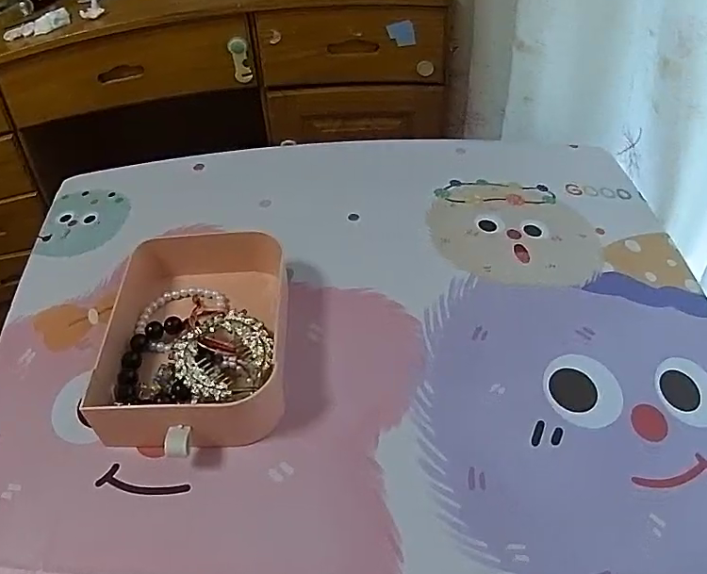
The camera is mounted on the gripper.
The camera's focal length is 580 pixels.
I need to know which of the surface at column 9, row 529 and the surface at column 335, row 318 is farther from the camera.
the surface at column 335, row 318

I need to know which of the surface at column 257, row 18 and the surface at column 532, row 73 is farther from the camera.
the surface at column 257, row 18

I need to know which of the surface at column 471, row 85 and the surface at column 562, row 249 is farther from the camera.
the surface at column 471, row 85

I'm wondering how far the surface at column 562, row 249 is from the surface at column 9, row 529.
0.527 meters

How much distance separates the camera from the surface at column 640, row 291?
0.497 meters

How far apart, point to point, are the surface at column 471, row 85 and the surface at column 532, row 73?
0.253 meters

